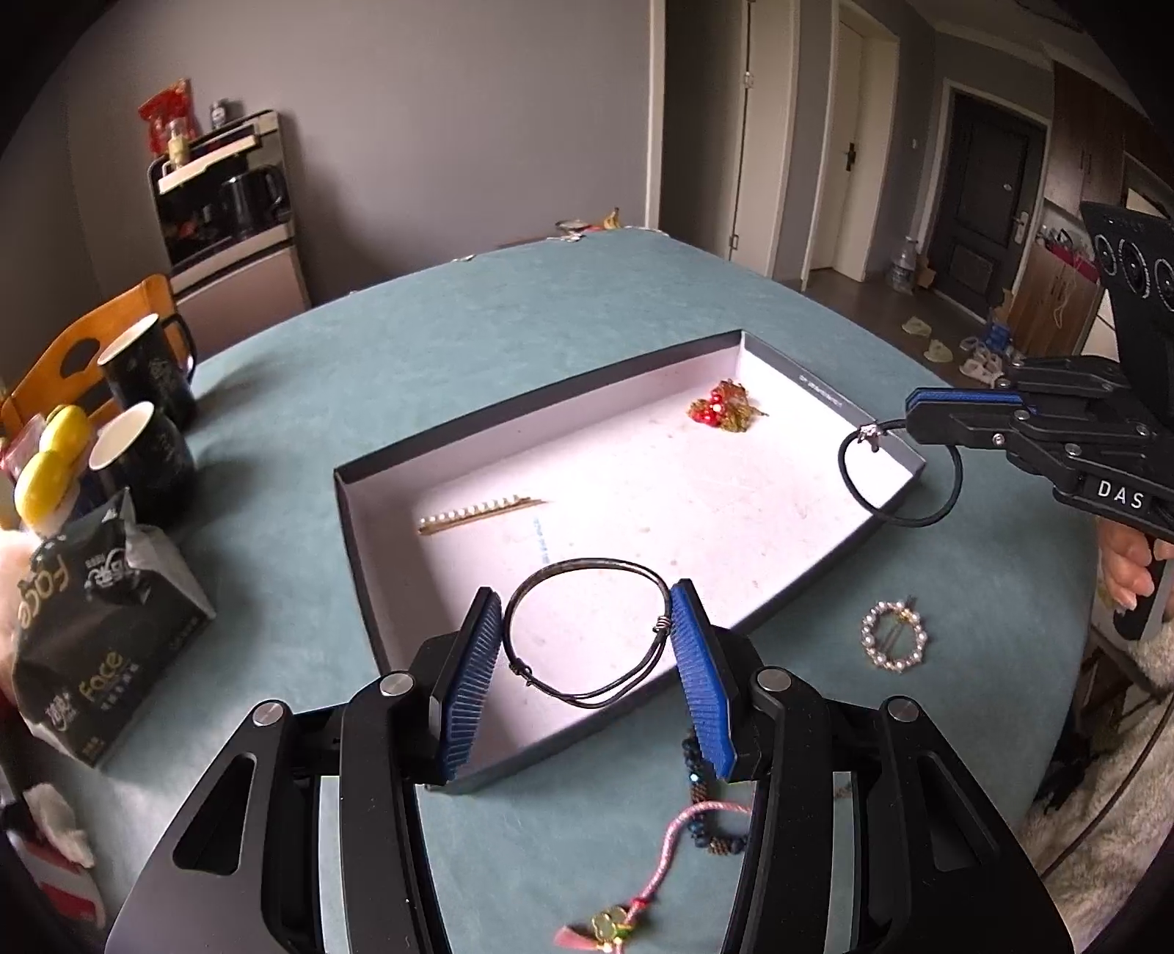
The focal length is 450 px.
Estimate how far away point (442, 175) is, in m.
1.108
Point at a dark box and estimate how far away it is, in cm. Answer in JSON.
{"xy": [353, 544], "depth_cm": 19.2}
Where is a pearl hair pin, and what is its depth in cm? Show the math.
Location: (481, 512)
Edge pixels: (418, 529), (531, 497)
Size in pixels = sqrt((531 - 418)^2 + (529 - 497)^2) = 117 px
True size: about 6.5 cm
Depth = focal length * true size / size in pixels = 450 * 6.5 / 117 = 25.0 cm
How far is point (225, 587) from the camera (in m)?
0.204
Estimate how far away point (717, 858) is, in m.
0.123
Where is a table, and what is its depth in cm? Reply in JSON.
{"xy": [478, 346], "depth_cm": 37.5}
